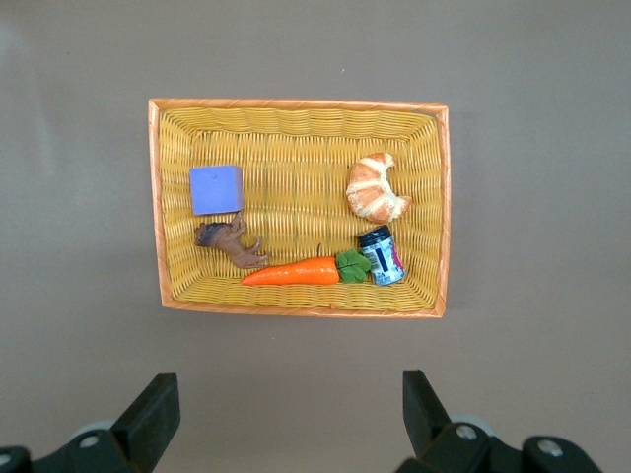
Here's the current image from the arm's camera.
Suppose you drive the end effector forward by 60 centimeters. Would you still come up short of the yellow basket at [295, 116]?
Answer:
No.
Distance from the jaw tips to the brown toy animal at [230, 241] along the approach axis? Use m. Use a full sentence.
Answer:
In the gripper's forward direction, the gap from the tips to the brown toy animal at [230, 241] measures 0.386 meters.
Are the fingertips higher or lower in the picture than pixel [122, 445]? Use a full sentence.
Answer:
In the picture, the fingertips appear higher than pixel [122, 445].
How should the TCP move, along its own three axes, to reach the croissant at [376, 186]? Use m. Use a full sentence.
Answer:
In the end effector's own frame, reaching the croissant at [376, 186] takes a move of 0.093 meters right, 0.087 meters up and 0.365 meters forward.
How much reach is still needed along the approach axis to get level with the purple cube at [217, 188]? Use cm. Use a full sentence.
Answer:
Along the tool axis, the purple cube at [217, 188] sits beyond the tool tip by 35.5 centimeters.
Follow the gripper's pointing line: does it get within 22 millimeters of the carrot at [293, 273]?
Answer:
No.
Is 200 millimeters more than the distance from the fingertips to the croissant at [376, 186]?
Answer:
No.
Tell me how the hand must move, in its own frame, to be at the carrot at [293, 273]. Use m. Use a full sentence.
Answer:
The fingertips will meet the carrot at [293, 273] after a gripper-frame move of 0.021 meters left, 0.036 meters down and 0.384 meters forward.
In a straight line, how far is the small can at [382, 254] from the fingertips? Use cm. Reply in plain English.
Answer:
Straight-line range from the fingertips to the small can at [382, 254]: 37.5 centimeters.
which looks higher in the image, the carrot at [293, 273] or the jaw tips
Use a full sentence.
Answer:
In the image, the carrot at [293, 273] appears higher than the jaw tips.
